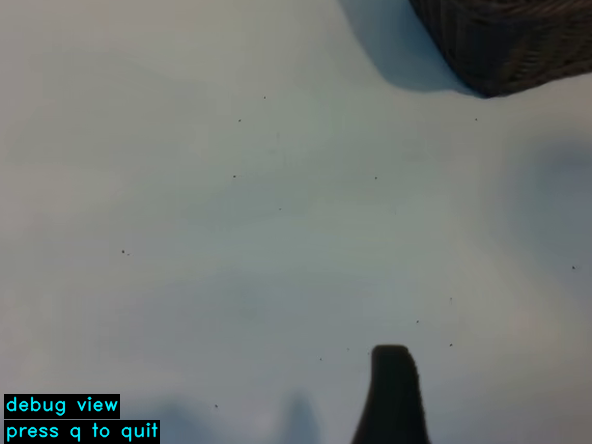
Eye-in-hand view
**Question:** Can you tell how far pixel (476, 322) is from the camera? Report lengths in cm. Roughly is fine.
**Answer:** 32 cm

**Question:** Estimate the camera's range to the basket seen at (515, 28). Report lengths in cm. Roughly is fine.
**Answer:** 33 cm

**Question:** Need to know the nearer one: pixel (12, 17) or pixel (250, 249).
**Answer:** pixel (250, 249)

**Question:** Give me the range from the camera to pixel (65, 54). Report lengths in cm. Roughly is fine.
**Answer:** 44 cm

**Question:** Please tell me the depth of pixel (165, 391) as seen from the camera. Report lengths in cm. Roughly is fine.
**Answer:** 31 cm

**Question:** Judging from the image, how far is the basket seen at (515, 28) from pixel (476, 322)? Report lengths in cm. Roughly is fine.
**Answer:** 19 cm

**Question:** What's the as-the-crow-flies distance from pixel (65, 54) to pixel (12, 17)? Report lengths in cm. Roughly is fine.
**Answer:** 7 cm

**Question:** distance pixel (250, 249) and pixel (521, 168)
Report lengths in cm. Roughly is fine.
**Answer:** 20 cm

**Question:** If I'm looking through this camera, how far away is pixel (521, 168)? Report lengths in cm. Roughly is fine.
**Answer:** 37 cm

